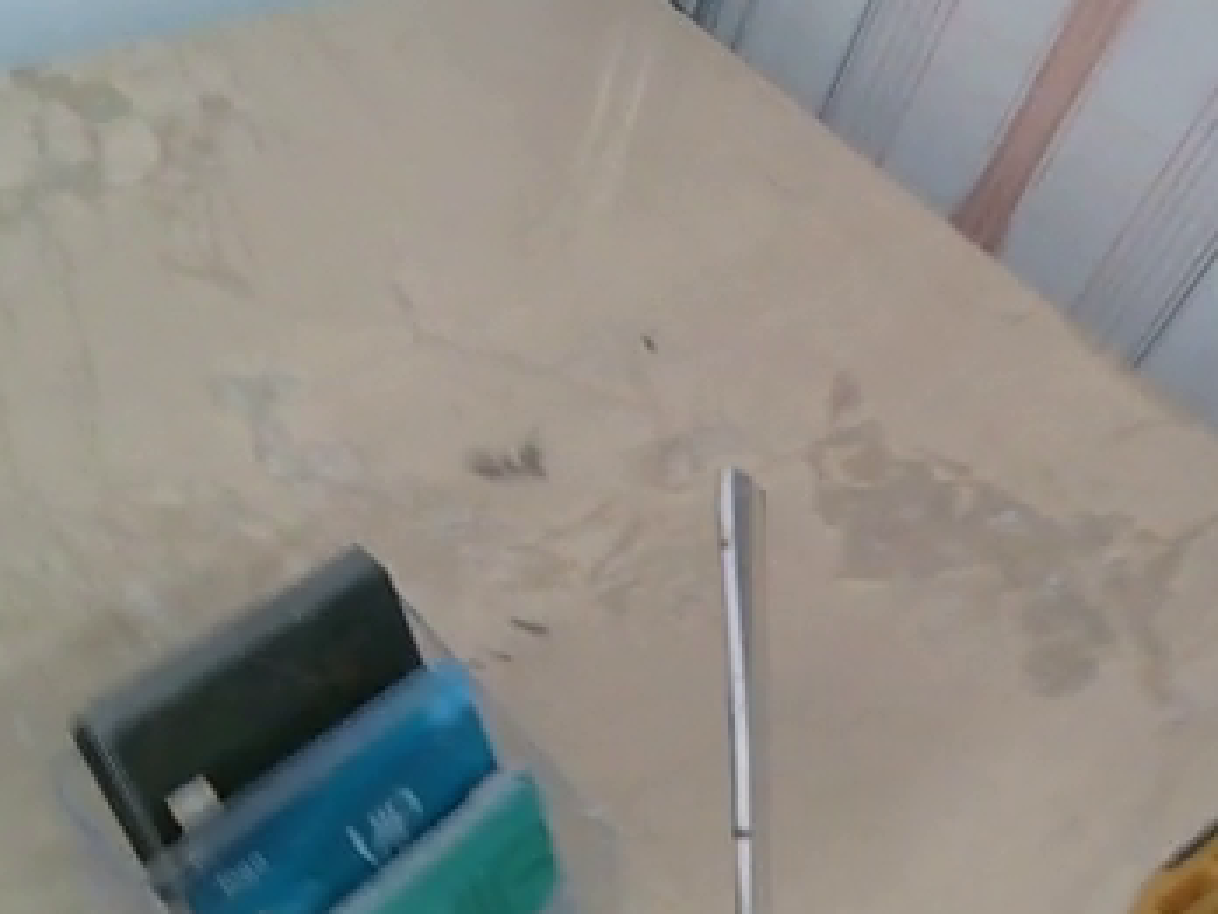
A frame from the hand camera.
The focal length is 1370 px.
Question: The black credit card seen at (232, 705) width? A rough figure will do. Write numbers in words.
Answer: four centimetres

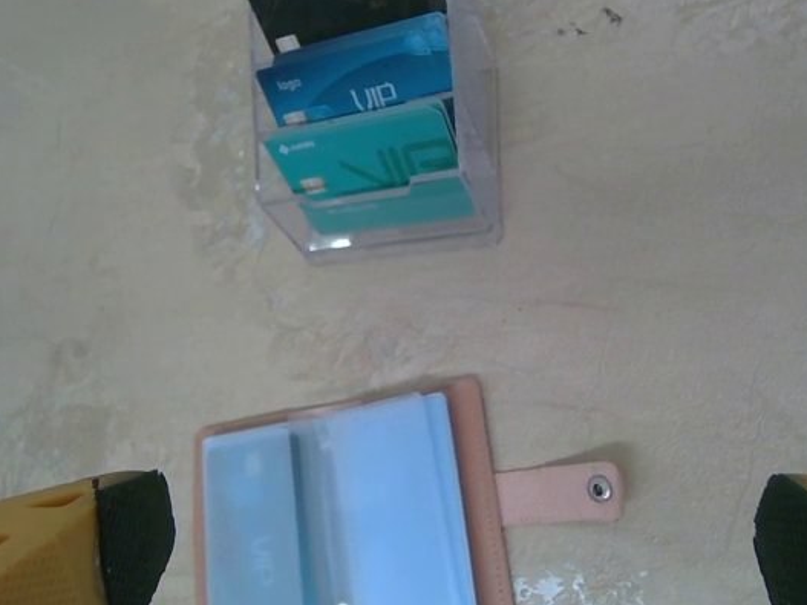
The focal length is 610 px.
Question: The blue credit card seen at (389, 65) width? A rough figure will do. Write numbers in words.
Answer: three centimetres

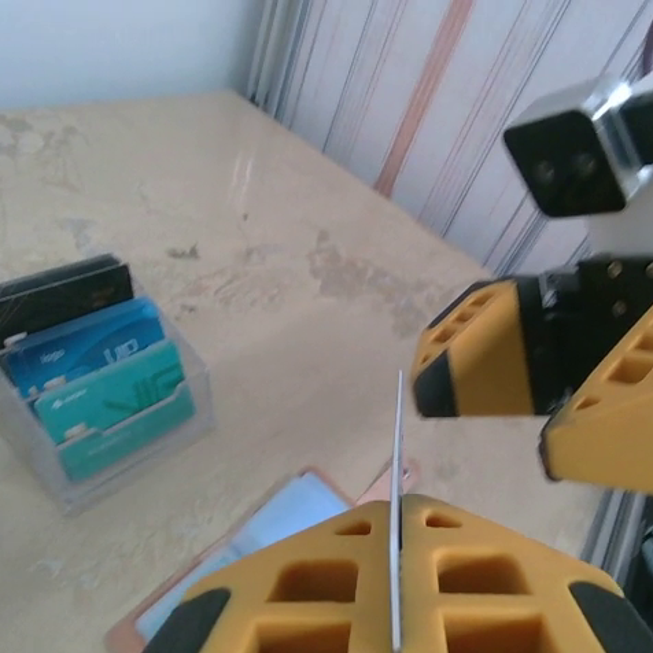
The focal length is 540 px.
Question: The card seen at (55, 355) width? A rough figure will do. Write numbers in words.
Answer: three centimetres

